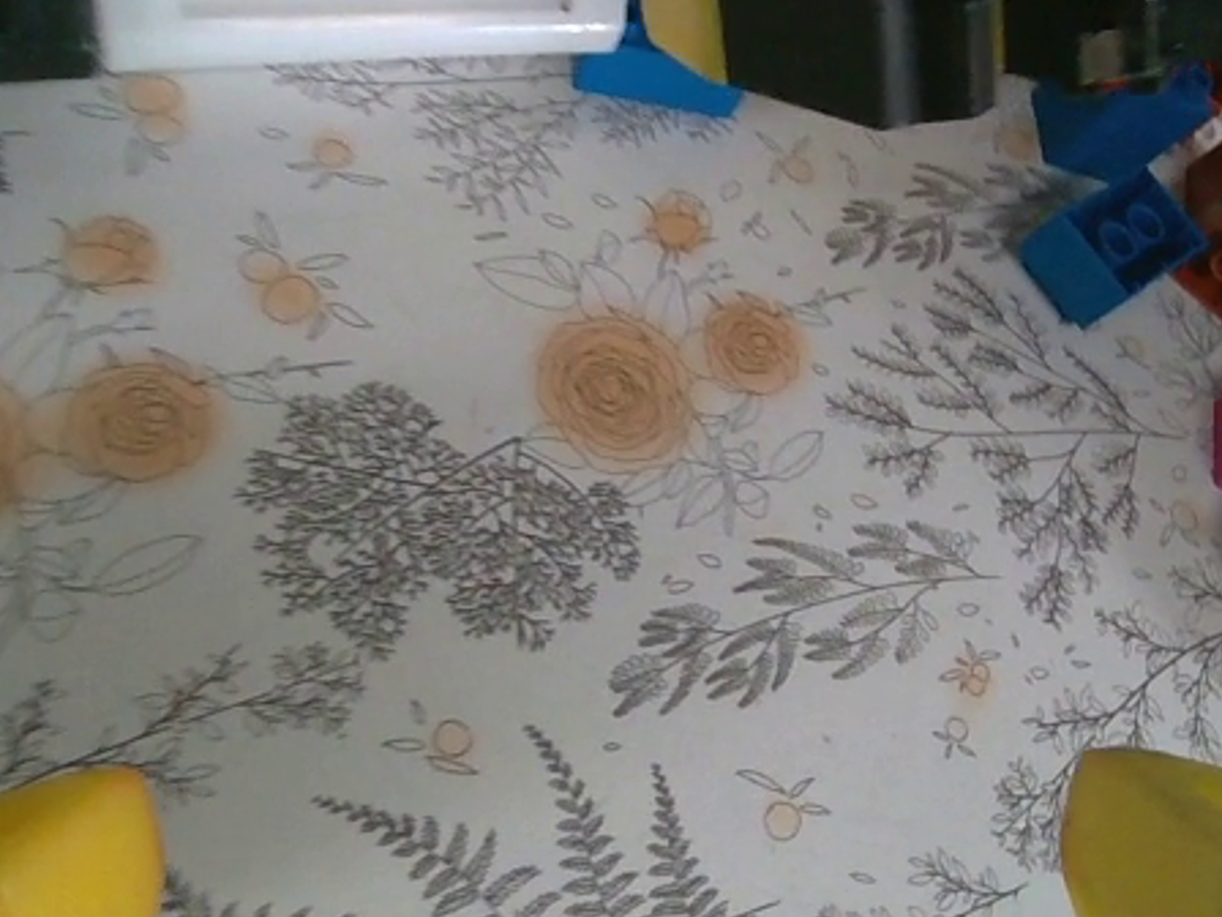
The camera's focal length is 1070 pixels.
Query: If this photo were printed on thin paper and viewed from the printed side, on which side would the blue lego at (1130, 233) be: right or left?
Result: Right
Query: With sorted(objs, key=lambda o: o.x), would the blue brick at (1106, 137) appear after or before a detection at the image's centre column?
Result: After
